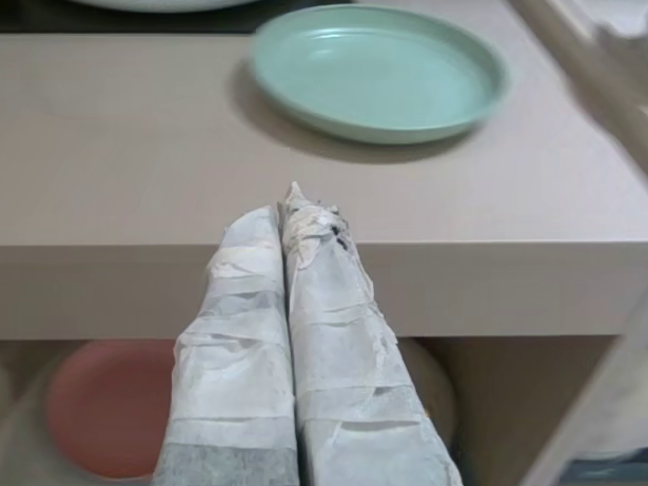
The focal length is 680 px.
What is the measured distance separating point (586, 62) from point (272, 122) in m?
0.265

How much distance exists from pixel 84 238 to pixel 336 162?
0.177m

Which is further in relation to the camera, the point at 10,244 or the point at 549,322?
the point at 549,322

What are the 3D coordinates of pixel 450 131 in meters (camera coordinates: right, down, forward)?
(0.084, -0.076, 0.484)

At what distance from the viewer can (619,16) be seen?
0.696 metres

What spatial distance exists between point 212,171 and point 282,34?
0.169 meters

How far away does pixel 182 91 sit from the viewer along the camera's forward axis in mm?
515

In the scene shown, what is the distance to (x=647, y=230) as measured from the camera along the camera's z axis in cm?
45.6

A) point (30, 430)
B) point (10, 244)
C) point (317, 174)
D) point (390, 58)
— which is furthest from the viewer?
point (30, 430)

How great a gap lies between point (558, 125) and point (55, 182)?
0.367 meters

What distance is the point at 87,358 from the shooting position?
0.786 meters

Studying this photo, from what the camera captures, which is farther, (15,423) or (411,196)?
(15,423)

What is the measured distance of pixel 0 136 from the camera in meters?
0.450

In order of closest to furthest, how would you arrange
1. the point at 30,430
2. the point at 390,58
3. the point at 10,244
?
the point at 10,244 < the point at 390,58 < the point at 30,430

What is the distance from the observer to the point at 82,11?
0.598 metres

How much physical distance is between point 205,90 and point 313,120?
10.1 cm

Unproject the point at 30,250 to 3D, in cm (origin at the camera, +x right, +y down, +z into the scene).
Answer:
(-17.3, 0.4, 38.0)

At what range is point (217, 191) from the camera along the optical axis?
0.434 metres

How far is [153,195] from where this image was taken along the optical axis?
0.423 meters

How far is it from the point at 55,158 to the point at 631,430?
657 mm

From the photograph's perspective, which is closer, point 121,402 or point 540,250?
point 540,250

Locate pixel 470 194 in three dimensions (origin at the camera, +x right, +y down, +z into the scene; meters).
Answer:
(0.093, -0.031, 0.462)

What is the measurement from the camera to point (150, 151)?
0.456 meters
